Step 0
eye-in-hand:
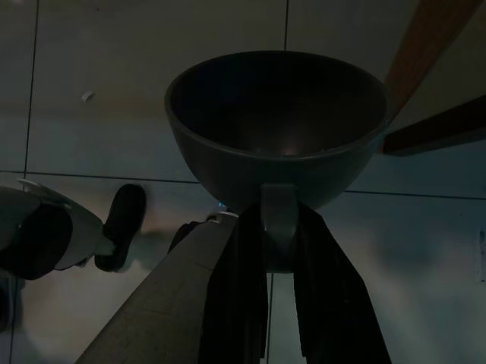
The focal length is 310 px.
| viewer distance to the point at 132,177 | 66.3 centimeters |
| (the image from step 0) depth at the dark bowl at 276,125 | 18.8 centimeters |
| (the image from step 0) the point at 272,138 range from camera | 19.2 centimeters |
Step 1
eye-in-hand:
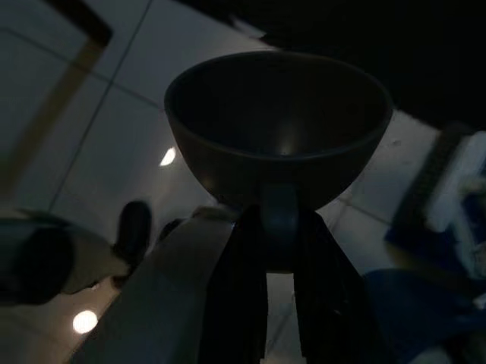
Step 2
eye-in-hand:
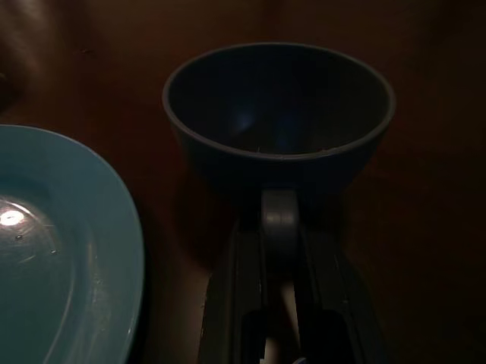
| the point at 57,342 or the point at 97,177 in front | the point at 57,342 |
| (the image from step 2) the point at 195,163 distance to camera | 11.6 centimeters |
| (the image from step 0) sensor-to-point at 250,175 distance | 10.4 centimeters |
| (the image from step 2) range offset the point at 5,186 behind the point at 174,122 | 5.1 centimeters |
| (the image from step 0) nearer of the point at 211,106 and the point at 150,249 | the point at 211,106 |
